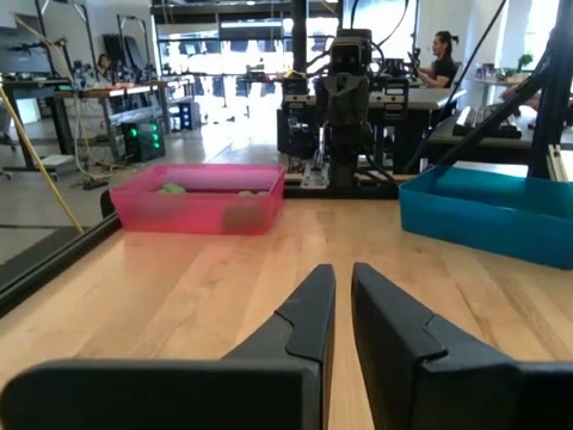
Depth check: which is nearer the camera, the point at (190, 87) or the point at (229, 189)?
the point at (229, 189)
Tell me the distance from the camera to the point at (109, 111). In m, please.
4.42 m
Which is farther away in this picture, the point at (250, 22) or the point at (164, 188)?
the point at (250, 22)
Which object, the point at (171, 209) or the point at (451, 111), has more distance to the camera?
the point at (451, 111)
